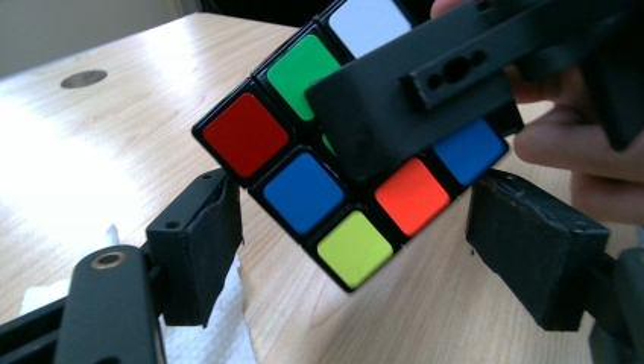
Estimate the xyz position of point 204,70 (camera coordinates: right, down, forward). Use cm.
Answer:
(-13.7, -13.0, 38.3)

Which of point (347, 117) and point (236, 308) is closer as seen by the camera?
point (347, 117)

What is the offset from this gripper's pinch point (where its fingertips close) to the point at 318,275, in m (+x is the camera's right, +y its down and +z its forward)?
(-0.012, 0.048, 0.065)

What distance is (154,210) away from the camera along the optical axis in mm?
217

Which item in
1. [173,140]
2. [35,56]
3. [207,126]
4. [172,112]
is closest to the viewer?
[207,126]

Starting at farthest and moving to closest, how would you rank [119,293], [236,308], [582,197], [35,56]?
[35,56], [236,308], [582,197], [119,293]

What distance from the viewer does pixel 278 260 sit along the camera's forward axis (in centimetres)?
18.4

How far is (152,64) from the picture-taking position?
0.403 metres

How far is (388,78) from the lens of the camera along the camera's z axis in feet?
0.279

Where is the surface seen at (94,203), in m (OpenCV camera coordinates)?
(-0.155, 0.015, 0.223)

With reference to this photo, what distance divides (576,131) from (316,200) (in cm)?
10.8

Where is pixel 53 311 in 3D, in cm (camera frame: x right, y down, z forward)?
(-5.0, 2.4, 6.1)

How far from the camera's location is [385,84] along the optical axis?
3.35 inches

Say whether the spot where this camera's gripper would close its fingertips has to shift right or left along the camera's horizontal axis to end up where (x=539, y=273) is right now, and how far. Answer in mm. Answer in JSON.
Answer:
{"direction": "right", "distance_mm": 39}

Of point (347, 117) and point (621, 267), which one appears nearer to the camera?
point (621, 267)

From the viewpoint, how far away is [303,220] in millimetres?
98

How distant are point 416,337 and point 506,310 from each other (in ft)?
0.154

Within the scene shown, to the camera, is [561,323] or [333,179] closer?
[561,323]

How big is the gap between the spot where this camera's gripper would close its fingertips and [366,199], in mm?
13

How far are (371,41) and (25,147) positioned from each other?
0.324 metres

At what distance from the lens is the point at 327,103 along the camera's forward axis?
8.9 cm

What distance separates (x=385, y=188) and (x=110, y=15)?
5.943 ft

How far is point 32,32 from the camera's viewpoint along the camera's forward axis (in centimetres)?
124.8

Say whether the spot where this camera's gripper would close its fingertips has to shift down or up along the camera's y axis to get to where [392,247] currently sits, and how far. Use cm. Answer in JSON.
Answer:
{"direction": "down", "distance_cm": 1.8}

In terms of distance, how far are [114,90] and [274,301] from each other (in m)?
0.319

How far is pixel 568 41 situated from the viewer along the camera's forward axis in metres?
0.078

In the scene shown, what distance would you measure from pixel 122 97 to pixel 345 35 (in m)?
0.330
